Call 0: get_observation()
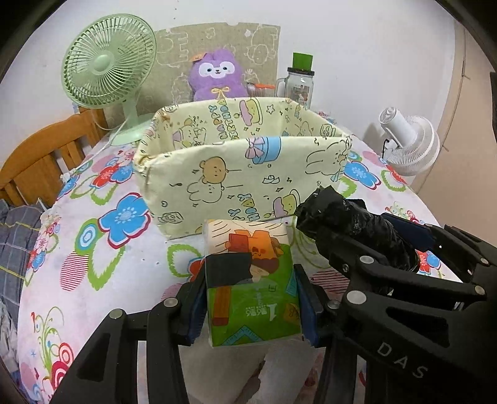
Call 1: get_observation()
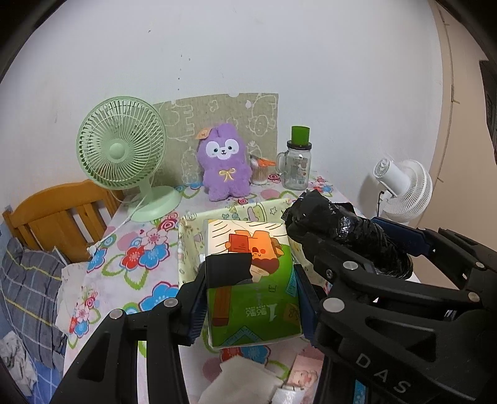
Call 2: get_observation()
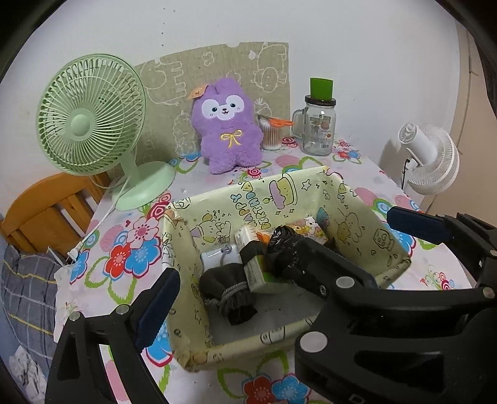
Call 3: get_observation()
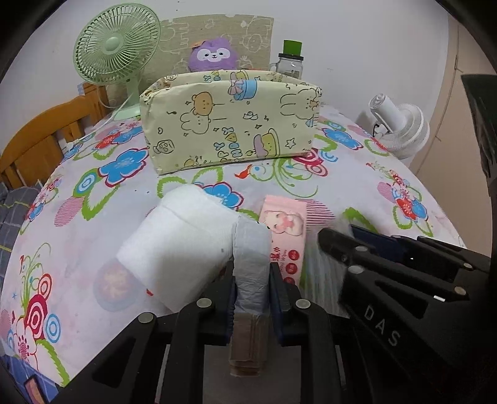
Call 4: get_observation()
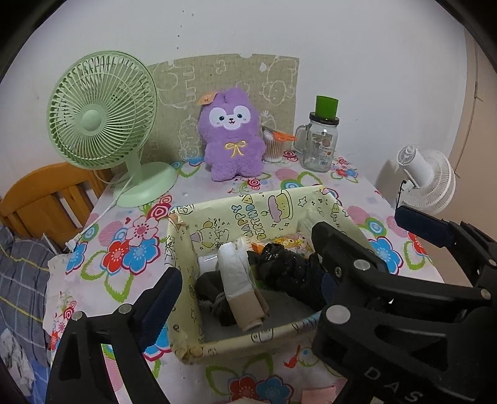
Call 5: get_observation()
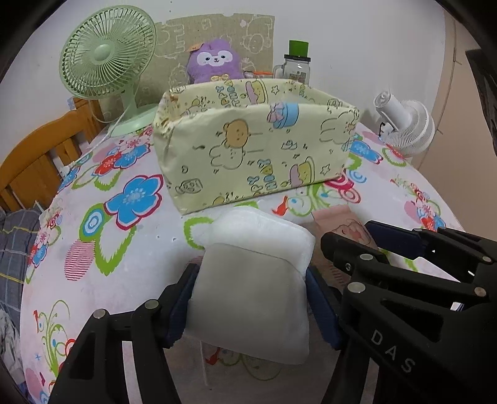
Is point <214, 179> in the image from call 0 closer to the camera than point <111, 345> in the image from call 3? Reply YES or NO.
NO
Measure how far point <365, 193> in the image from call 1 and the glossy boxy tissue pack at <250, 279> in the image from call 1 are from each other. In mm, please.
933
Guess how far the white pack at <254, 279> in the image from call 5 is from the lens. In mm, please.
95
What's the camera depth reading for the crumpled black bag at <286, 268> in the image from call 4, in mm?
185
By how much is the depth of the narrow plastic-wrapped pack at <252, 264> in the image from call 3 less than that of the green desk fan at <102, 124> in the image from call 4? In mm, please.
95
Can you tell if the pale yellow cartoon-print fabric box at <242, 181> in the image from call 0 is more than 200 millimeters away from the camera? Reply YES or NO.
NO
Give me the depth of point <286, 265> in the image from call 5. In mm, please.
103
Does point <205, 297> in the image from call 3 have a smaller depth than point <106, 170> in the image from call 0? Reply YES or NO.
YES
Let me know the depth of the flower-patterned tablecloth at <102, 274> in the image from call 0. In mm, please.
154
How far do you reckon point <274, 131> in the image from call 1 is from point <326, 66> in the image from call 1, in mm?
313
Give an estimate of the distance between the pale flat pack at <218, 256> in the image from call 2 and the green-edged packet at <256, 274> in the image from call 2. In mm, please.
82
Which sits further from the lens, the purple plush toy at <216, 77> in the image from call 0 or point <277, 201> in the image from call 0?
purple plush toy at <216, 77> in the image from call 0
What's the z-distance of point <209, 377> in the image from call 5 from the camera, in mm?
95
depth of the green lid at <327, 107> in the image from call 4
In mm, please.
345
